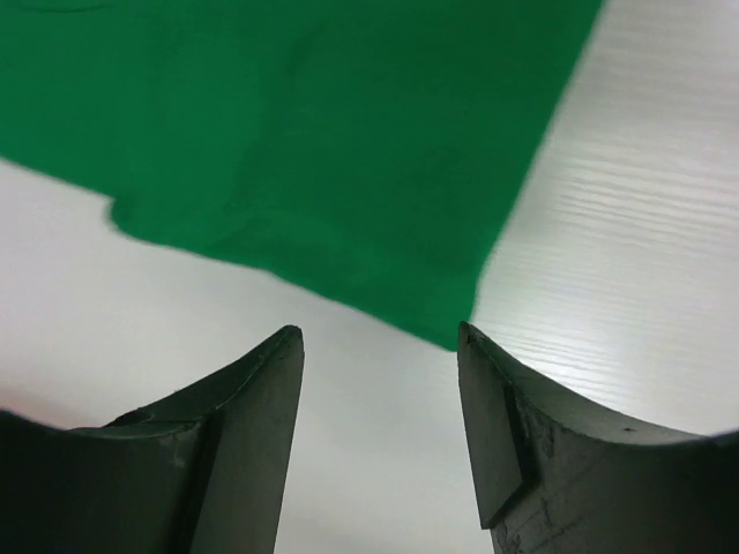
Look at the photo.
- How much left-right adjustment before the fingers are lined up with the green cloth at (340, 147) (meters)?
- Left 0.02 m
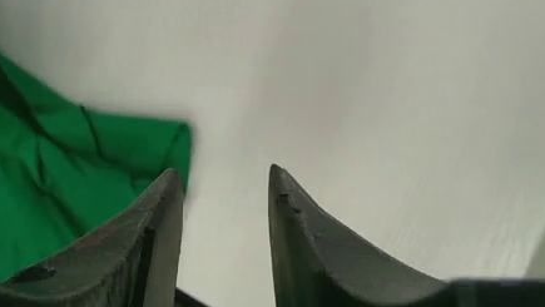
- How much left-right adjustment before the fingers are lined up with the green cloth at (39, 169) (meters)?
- Left 0.21 m
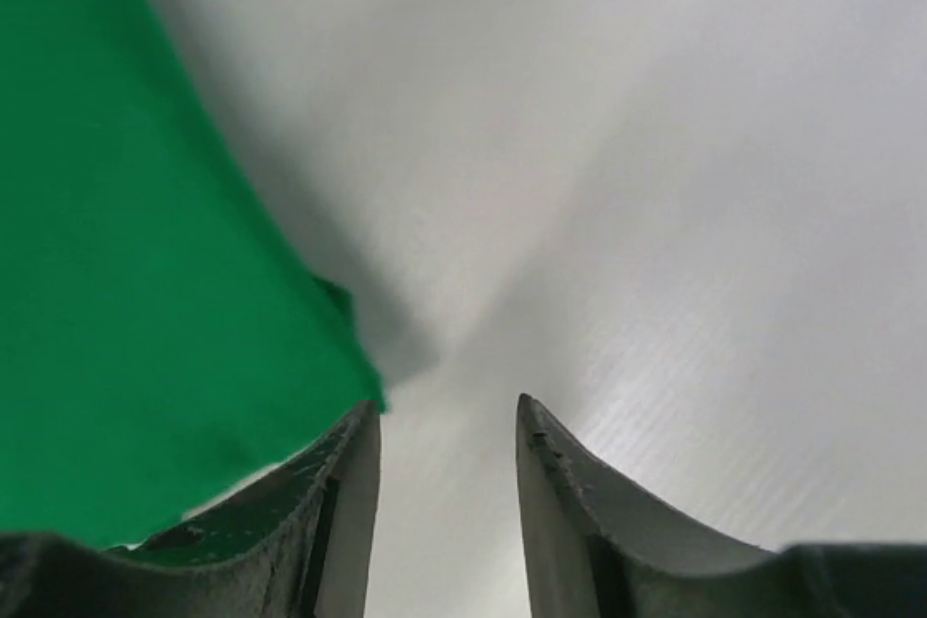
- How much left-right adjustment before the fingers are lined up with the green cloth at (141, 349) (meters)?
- Left 0.10 m
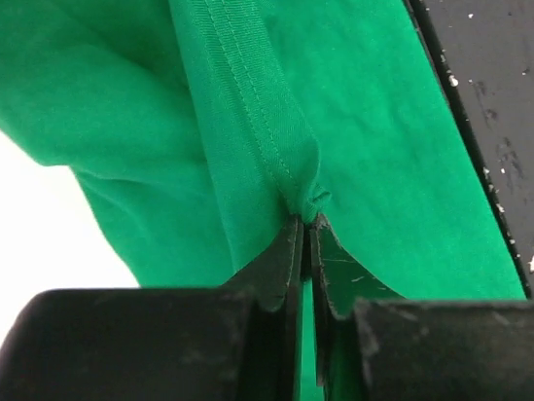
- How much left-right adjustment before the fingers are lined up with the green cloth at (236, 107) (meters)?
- Left 0.03 m
